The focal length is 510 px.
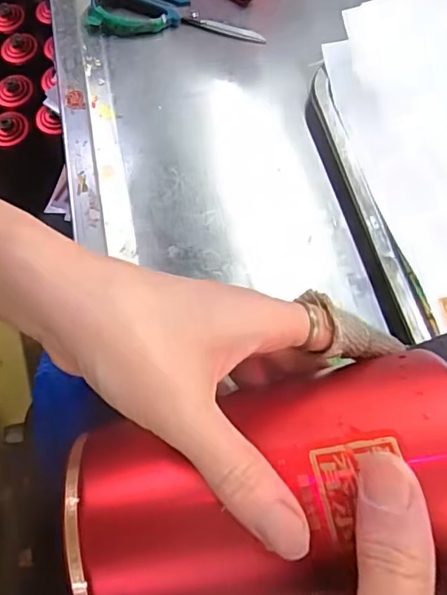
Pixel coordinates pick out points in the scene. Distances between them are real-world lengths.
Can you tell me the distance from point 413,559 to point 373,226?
22.5 cm

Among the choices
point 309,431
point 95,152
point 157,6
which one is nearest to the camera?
point 309,431

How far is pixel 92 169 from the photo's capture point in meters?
0.375

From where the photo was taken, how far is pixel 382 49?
1.350 feet

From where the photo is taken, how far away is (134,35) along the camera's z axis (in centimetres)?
41.3

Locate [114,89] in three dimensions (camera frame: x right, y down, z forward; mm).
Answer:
(-92, -177, 395)

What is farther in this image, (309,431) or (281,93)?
(281,93)

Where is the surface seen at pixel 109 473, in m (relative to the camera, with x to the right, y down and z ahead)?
(-0.052, 0.071, 0.244)

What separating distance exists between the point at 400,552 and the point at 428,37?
39.2 cm

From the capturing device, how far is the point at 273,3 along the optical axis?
0.451 meters

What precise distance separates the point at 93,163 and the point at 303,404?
24.0 cm

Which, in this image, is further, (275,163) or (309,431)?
(275,163)

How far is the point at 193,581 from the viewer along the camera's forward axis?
0.771 feet

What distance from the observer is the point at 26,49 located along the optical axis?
871 millimetres

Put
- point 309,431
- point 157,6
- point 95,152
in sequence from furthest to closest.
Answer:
point 157,6 > point 95,152 > point 309,431

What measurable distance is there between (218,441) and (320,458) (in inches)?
1.79

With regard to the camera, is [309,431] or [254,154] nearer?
[309,431]

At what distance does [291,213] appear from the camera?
0.389 metres

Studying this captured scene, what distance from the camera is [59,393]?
0.973ft

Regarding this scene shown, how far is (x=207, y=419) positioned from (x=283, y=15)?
1.333ft

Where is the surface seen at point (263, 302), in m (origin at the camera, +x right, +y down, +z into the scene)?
(0.015, -0.001, 0.229)

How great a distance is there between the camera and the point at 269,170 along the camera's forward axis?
1.297 ft

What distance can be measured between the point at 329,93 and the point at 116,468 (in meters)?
0.311
